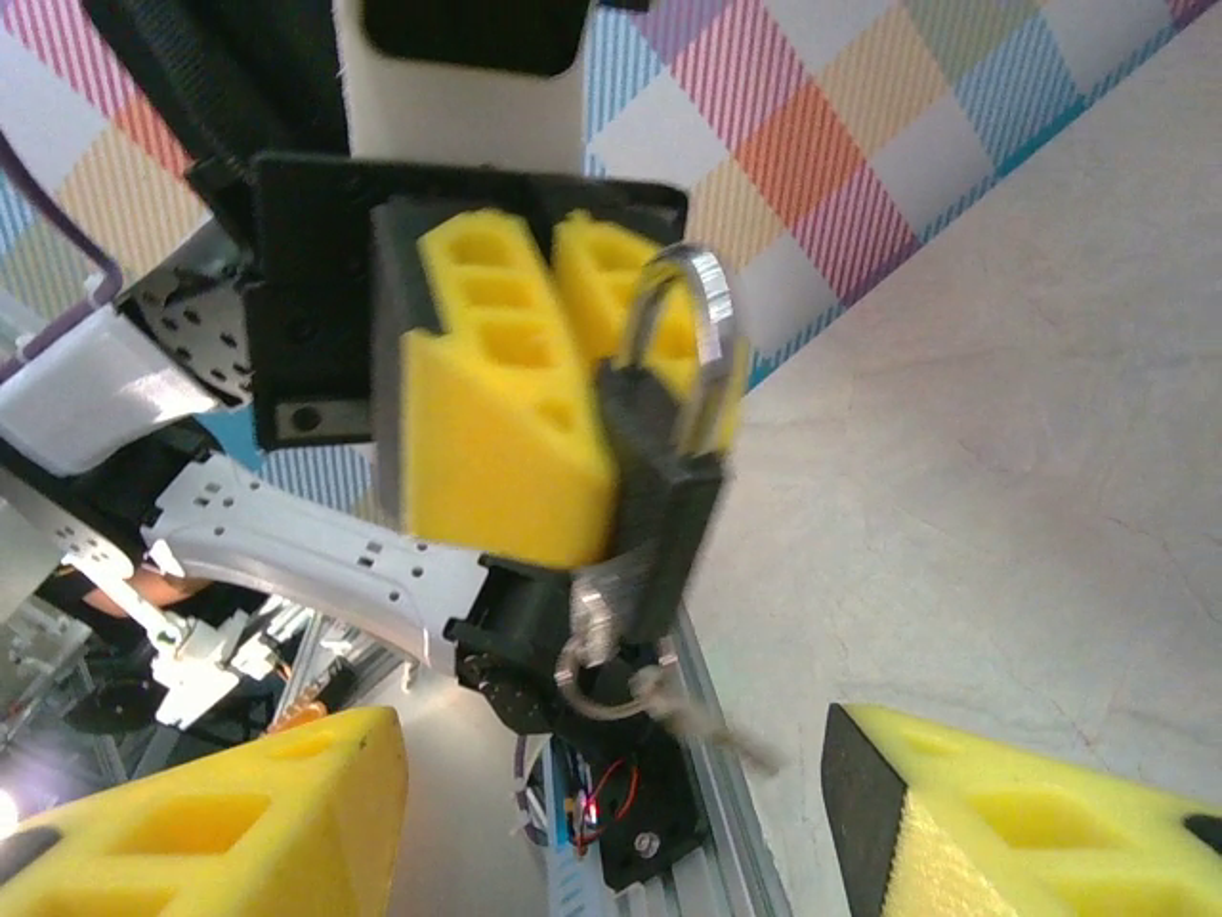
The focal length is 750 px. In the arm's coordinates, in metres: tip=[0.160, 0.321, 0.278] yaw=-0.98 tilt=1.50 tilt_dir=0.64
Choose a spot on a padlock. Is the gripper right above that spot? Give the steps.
Padlock: pixel (657, 476)
Going straight down, the gripper lands: below the picture
Gap right in the picture: about 0.023 m
Gap up in the picture: about 0.016 m
Picture right, in the arm's axes = (cos(yaw), sin(yaw)) = (cos(-0.98), sin(-0.98)) = (0.557, -0.830)
Picture up, in the arm's axes = (-sin(yaw), cos(yaw)) = (0.830, 0.557)
Move = gap right * picture right + gap up * picture up = 0.023 * (0.557, -0.830) + 0.016 * (0.830, 0.557) = (0.026, -0.010) m
New position = tip + move = (0.160, 0.321) + (0.026, -0.010) = (0.186, 0.311) m
Distance to move = sqrt(0.026^2 + (-0.010)^2) = 0.028 m
Lined up (within 0.02 m)? 0.028 >= 0.02, so no
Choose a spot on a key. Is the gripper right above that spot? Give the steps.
Key: pixel (695, 725)
Going straight down, the gripper lands: below the picture
Gap right in the picture: about -0.144 m
Gap up in the picture: about 0.240 m
Picture right, in the arm's axes = (cos(yaw), sin(yaw)) = (cos(-0.98), sin(-0.98)) = (0.557, -0.830)
Picture up, in the arm's axes = (-sin(yaw), cos(yaw)) = (0.830, 0.557)
Move = gap right * picture right + gap up * picture up = -0.144 * (0.557, -0.830) + 0.240 * (0.830, 0.557) = (0.119, 0.253) m
New position = tip + move = (0.160, 0.321) + (0.119, 0.253) = (0.279, 0.574) m
Distance to move = sqrt(0.119^2 + 0.253^2) = 0.280 m
Lined up (within 0.02 m)? 0.280 >= 0.02, so no
